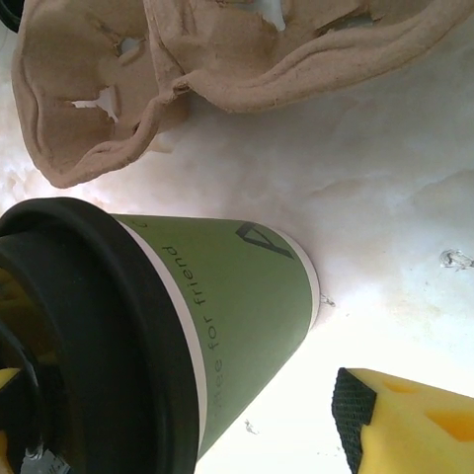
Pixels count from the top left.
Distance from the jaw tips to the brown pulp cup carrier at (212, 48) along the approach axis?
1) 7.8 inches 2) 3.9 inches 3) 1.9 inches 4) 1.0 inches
2)
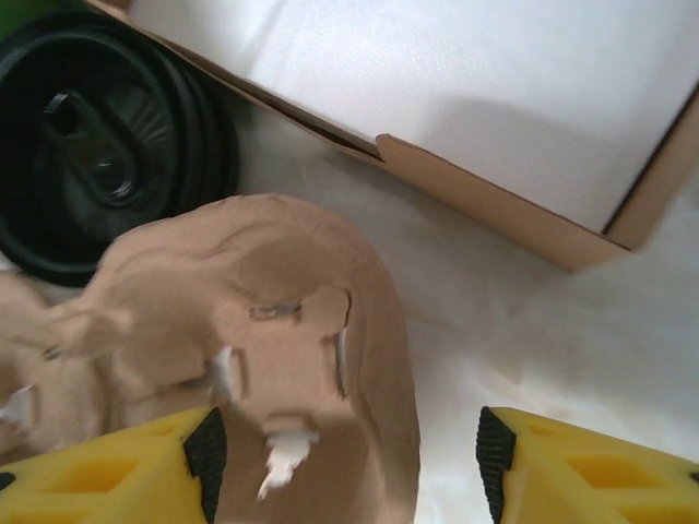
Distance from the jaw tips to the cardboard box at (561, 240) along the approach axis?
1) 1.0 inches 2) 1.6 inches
1)
